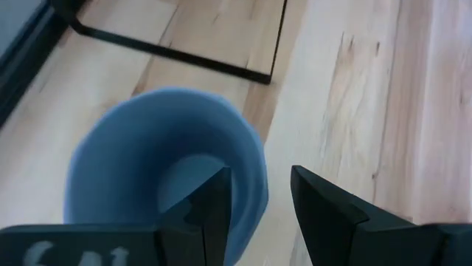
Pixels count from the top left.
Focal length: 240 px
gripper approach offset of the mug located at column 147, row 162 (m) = 0.041
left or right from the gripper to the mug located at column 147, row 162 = left
